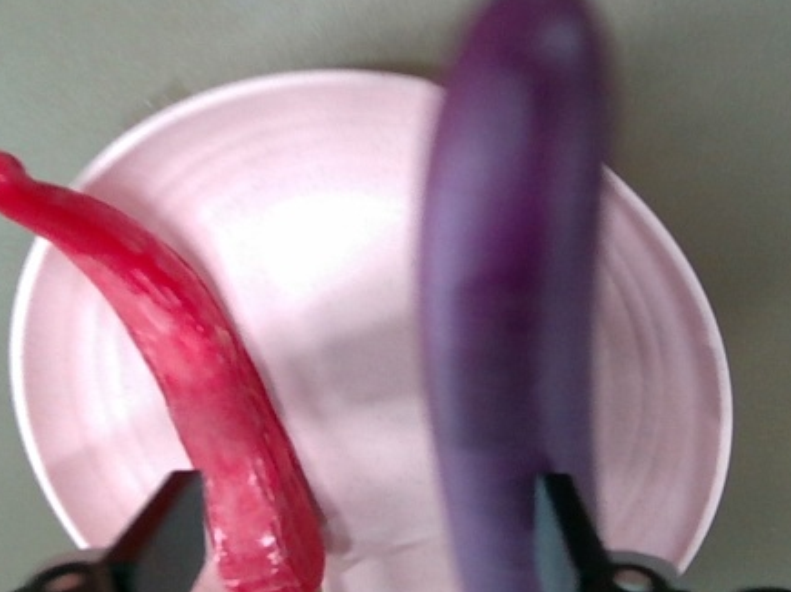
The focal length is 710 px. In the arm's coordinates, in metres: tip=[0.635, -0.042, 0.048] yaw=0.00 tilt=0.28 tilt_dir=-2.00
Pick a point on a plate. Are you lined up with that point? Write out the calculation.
Plate: pixel (284, 178)
Going straight down, the gripper lands at: (398, 397)
Gap right in the image ≈ -0.028 m
Gap up in the image ≈ 0.065 m
Image right, in the arm's axes = (cos(yaw), sin(yaw)) = (cos(0.00), sin(0.00)) = (1.000, 0.000)
Image up, in the arm's axes = (-sin(yaw), cos(yaw)) = (0.000, 1.000)
Move = gap right · image right + gap up · image up = -0.028 · (1.000, 0.000) + 0.065 · (0.000, 1.000) = (-0.028, 0.065) m
New position = tip + move = (0.635, -0.042) + (-0.028, 0.065) = (0.607, 0.023) m
Length of the move = √((-0.028)² + 0.065²) = 0.071 m
Lined up (within 0.02 m)? 0.071 ≥ 0.02, so no
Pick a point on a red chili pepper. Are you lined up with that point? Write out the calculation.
Red chili pepper: pixel (259, 505)
Going straight down, the gripper lands at: (398, 397)
Gap right in the image ≈ -0.037 m
Gap up in the image ≈ -0.025 m
Image right, in the arm's axes = (cos(yaw), sin(yaw)) = (cos(0.00), sin(0.00)) = (1.000, 0.000)
Image up, in the arm's axes = (-sin(yaw), cos(yaw)) = (0.000, 1.000)
Move = gap right · image right + gap up · image up = -0.037 · (1.000, 0.000) + (-0.025) · (0.000, 1.000) = (-0.037, -0.025) m
New position = tip + move = (0.635, -0.042) + (-0.037, -0.025) = (0.598, -0.067) m
Length of the move = √((-0.037)² + (-0.025)²) = 0.045 m
Lined up (within 0.02 m)? 0.045 ≥ 0.02, so no
